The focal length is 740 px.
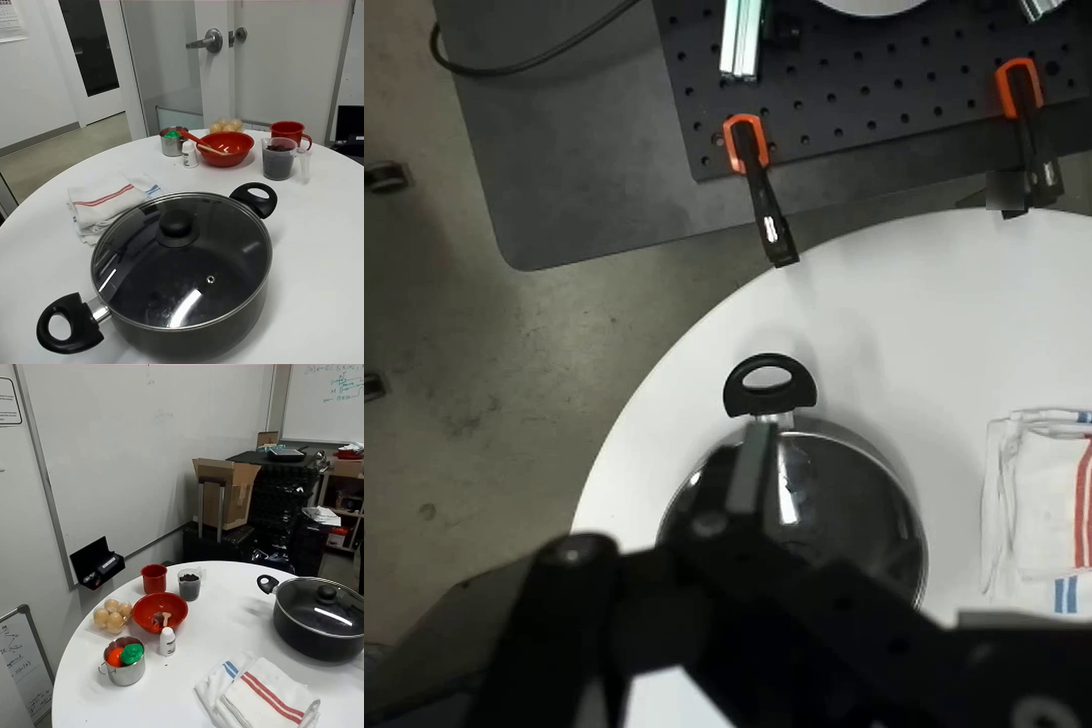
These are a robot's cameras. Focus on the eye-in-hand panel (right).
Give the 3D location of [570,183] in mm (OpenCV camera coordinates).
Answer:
(-118, -138, 593)

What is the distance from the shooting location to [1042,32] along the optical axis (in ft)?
1.71

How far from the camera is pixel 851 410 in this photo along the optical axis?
0.76 metres

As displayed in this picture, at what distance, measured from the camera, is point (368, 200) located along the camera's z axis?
5.246ft

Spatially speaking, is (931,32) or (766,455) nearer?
(766,455)

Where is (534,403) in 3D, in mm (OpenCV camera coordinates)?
(-401, 85, 1647)

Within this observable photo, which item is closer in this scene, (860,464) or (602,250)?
(602,250)

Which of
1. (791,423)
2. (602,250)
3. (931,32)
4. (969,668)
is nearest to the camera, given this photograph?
(969,668)

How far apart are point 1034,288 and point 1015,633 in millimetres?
688

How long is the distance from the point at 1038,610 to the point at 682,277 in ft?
3.37

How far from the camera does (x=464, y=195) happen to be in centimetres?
157.8

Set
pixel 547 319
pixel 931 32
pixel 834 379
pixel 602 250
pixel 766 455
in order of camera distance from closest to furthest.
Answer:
pixel 766 455 < pixel 931 32 < pixel 602 250 < pixel 834 379 < pixel 547 319

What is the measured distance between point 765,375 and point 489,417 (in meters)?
1.11

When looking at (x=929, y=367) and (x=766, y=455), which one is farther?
(x=929, y=367)

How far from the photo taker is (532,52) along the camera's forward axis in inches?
22.78

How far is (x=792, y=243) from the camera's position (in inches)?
21.78

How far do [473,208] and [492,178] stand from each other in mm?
1047

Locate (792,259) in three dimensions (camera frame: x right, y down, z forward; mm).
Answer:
(49, -80, 564)

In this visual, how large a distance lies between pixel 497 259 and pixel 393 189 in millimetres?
228

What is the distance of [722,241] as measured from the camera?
1.54 meters

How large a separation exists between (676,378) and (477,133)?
0.984 ft

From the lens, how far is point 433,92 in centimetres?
154.9

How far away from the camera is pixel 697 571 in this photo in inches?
4.27
